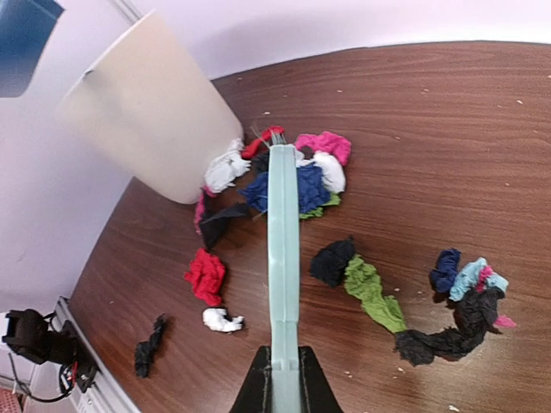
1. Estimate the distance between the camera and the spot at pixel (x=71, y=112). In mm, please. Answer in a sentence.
I'd estimate 283 millimetres.
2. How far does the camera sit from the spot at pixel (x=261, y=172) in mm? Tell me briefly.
Depth: 397 millimetres.
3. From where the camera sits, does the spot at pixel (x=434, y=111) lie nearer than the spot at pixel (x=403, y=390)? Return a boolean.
false
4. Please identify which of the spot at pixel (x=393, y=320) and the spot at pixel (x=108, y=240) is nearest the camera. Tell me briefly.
The spot at pixel (x=393, y=320), by the look of it.
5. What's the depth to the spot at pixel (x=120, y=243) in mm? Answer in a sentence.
That's 541 millimetres.
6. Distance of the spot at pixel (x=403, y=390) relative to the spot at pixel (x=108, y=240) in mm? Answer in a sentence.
My estimate is 625 millimetres.
